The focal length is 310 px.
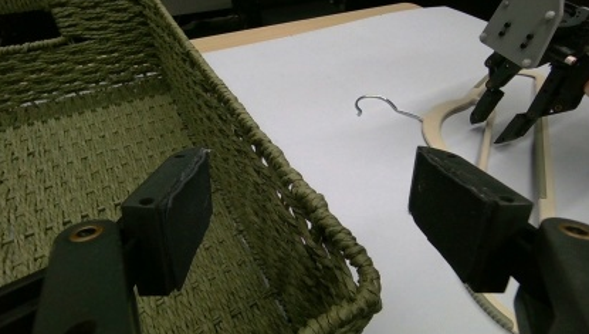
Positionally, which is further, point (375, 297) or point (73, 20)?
point (73, 20)

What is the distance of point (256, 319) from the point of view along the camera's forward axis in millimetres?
195

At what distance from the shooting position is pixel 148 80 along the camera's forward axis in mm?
381

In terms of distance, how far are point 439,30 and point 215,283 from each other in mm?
590

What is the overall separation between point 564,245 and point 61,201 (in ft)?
1.021

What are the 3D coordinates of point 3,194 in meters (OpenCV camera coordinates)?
(-0.242, 0.022, 0.253)

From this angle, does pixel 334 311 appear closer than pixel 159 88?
Yes

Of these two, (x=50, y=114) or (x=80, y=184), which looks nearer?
(x=80, y=184)

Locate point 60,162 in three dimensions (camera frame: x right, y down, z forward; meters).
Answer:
(-0.216, -0.004, 0.280)

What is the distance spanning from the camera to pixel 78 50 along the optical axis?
328 mm

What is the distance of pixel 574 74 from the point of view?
0.265m

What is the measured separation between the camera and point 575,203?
28.9cm

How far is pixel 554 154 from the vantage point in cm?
33.7

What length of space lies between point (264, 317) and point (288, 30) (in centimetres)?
48.6

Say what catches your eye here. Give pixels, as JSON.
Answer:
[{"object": "wire hook", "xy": [391, 104]}]

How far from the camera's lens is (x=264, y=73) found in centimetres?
42.3

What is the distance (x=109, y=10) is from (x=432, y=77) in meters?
0.411

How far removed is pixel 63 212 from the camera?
0.799 feet
